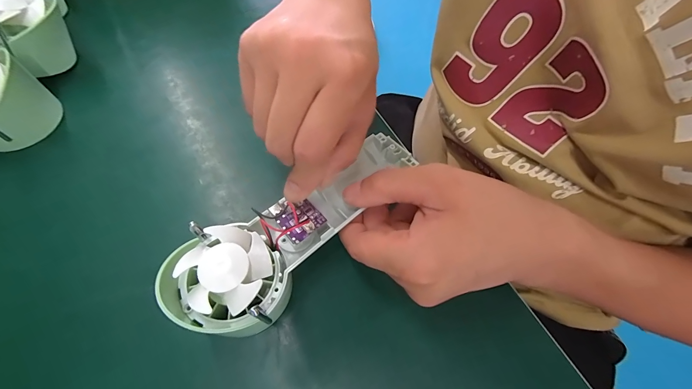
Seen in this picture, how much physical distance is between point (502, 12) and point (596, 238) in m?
0.154

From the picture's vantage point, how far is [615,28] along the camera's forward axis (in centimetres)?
16.6

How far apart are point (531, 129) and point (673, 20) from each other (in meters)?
0.092

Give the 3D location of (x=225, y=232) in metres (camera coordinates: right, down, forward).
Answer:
(-0.068, 0.021, 0.169)

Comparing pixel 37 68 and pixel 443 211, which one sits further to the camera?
pixel 37 68

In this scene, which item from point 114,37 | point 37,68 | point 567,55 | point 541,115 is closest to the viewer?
point 567,55

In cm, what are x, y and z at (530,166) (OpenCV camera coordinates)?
(14.0, -2.1, 22.9)

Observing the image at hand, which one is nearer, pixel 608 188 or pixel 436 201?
pixel 436 201

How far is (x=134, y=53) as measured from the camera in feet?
0.992

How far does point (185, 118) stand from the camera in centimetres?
25.9

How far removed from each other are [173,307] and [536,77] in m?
0.279

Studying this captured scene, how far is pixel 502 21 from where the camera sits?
20.5 cm

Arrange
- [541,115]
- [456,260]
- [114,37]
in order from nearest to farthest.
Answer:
[456,260]
[541,115]
[114,37]

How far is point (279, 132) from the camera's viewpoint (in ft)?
0.522

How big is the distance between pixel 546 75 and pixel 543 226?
123mm

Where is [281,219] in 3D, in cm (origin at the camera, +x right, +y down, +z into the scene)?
(-4.1, 1.6, 19.3)

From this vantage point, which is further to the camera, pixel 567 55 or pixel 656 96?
pixel 567 55

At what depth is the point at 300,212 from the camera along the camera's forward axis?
0.195 meters

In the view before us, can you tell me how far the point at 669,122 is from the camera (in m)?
0.165

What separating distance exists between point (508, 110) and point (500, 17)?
6.6 cm

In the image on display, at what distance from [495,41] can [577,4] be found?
0.156 feet

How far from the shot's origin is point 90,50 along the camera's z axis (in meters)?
0.293

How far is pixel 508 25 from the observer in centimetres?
20.6
